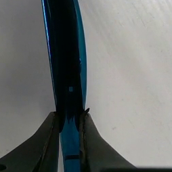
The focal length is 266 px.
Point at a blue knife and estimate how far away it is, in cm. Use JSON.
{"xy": [62, 37], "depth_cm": 11.2}
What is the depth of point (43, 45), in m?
0.198
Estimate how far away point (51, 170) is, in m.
0.084
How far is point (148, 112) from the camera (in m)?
0.226
